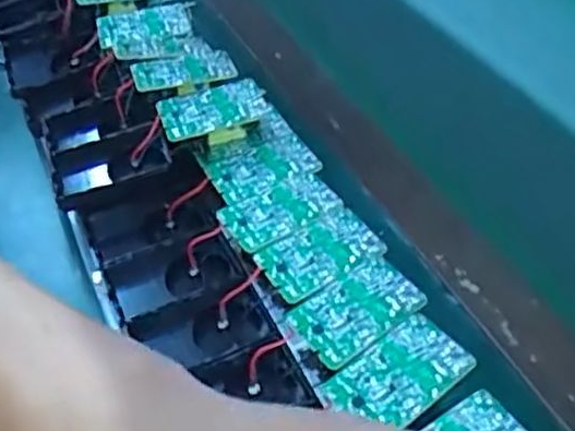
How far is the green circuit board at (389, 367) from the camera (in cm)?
33.2
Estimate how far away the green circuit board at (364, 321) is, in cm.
36.3
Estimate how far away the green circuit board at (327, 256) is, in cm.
39.1
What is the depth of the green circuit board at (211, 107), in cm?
46.0
